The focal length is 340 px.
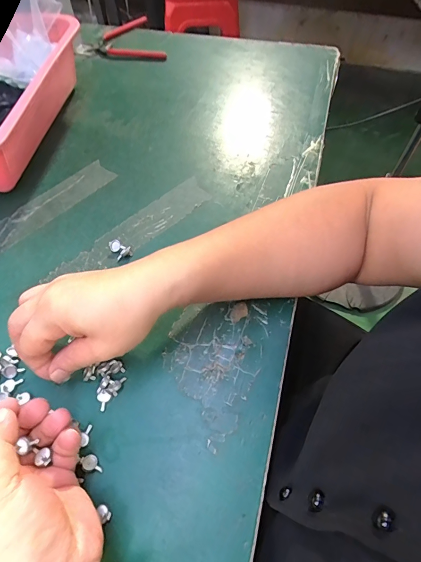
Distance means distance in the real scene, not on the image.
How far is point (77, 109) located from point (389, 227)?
17.51 inches

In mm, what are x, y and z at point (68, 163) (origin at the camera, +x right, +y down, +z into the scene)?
(-178, -148, 427)

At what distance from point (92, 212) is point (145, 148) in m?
0.121

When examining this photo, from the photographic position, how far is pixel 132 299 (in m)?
0.231

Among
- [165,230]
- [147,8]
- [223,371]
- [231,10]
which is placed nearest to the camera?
[223,371]

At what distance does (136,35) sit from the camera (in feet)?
1.903

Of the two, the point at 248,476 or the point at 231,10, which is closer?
the point at 248,476

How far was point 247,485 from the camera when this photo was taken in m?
0.240

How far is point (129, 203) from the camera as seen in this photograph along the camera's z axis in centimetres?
38.8

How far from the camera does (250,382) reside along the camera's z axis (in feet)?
0.917

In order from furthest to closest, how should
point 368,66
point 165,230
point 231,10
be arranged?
point 368,66
point 231,10
point 165,230

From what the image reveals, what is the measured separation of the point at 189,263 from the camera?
0.804ft

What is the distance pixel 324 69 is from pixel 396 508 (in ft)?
1.828

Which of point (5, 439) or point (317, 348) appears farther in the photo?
point (317, 348)

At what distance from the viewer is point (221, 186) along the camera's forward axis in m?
0.401

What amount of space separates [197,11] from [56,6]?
96.6 cm

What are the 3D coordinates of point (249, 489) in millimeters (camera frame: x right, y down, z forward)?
(28, 146, 239)

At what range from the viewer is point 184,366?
0.947ft

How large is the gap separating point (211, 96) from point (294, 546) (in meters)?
0.517

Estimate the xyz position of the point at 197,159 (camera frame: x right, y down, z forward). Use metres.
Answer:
(-0.017, -0.152, 0.423)

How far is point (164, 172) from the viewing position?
41.5 cm

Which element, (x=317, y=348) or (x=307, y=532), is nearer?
(x=307, y=532)

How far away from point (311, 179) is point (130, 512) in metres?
0.370
